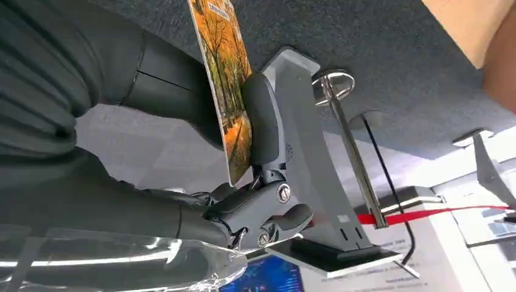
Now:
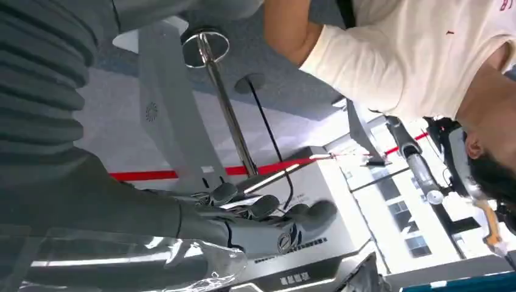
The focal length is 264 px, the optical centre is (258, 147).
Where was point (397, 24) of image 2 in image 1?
out of view
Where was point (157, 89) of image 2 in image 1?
[292, 131]
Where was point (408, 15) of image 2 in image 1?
out of view
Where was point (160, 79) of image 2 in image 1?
[296, 121]
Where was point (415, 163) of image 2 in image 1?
out of view
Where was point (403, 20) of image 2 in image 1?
out of view
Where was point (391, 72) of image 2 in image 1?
out of view
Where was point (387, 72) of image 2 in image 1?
out of view
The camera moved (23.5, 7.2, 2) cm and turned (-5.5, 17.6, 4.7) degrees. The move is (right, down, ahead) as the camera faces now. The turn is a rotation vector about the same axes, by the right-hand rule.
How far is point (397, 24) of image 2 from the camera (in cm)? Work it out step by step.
Same point in image 1: out of view, so can't triangulate
Depth by eye ≈ 55.7 cm
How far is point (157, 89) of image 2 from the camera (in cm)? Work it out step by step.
Same point in image 1: (292, 131)
Lens distortion: small
Corrected for the turn = (292, 131) rotated by (5.5, -17.6, -4.7) degrees = (208, 106)
Disparity in x = 208 - 157 = 51 px
Pixels from centre = 208 - 258 = -50 px
Depth = (focal length · move right - pixels from centre · move ahead) / disparity = (264 · 23.5 - (-50) · 2) / 51 = (6204 - (-100)) / 51 = 6304 / 51 = 123.6 cm
